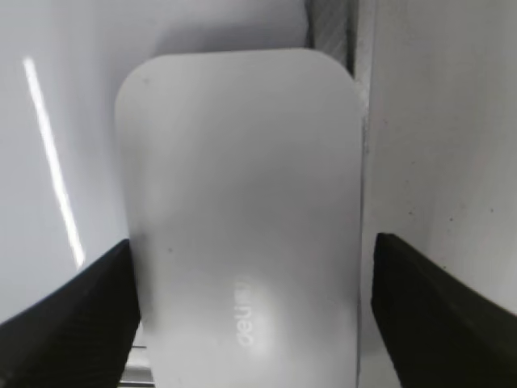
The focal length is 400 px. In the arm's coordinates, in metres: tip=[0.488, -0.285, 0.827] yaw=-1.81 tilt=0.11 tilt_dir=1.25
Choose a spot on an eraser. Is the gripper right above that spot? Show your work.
Eraser: pixel (243, 219)
Where the gripper would land: (256, 262)
Offset right in the picture ~ -0.003 m
Offset up in the picture ~ 0.020 m
Picture right, in the arm's axes = (cos(yaw), sin(yaw)) = (cos(-1.81), sin(-1.81)) = (-0.237, -0.972)
Picture up, in the arm's axes = (-sin(yaw), cos(yaw)) = (0.972, -0.237)
Move = offset right * picture right + offset up * picture up = -0.003 * (-0.237, -0.972) + 0.020 * (0.972, -0.237) = (0.020, -0.002) m
Target = tip + move = (0.488, -0.285) + (0.020, -0.002) = (0.508, -0.287) m
Length of the move = sqrt(0.020**2 + (-0.002)**2) = 0.02010 m
Lined up (within 0.02 m)? 0.02010 >= 0.02, so no
